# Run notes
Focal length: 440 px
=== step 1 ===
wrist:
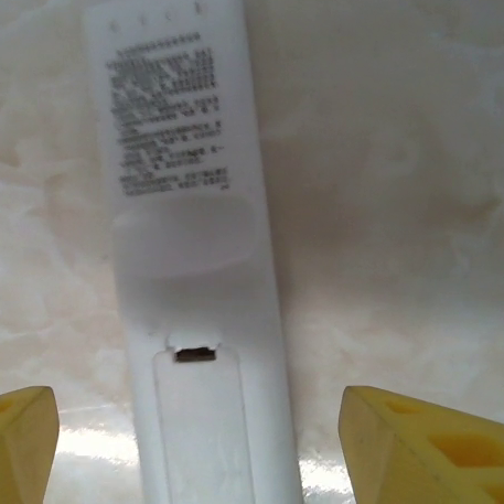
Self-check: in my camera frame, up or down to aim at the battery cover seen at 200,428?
Down, in the image.

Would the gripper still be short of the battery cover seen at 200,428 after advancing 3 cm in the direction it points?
No

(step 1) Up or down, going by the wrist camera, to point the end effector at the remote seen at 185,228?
Move the hand up.

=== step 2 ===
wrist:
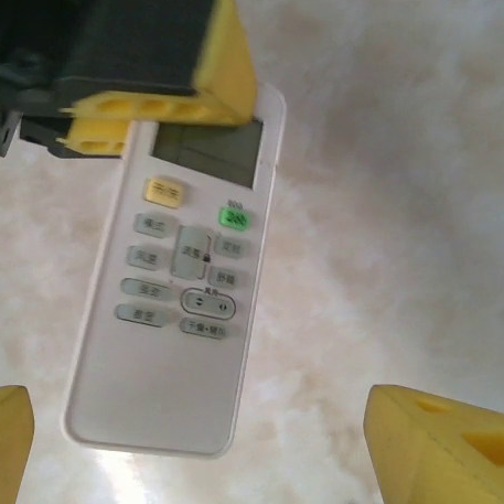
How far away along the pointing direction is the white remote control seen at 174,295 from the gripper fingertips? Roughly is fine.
Still 5 cm.

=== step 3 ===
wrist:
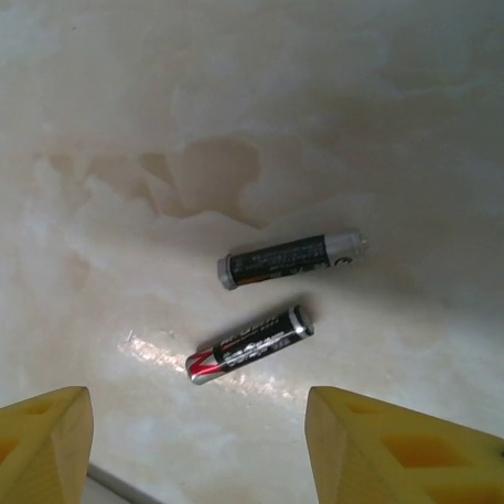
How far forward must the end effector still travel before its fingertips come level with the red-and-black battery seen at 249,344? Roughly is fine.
Estimated 4 cm.

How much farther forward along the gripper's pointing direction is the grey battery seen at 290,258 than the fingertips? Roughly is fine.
Approximately 4 cm.

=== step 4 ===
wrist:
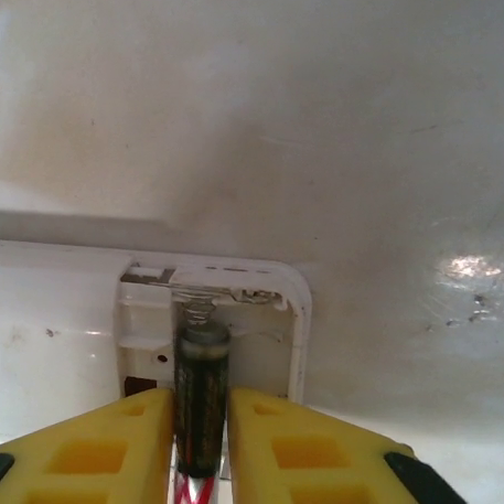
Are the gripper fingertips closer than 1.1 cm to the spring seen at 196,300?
No

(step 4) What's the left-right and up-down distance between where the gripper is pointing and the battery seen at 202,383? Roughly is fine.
Translate 0 cm right and 1 cm up.

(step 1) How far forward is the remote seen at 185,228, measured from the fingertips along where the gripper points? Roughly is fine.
4 cm or so.

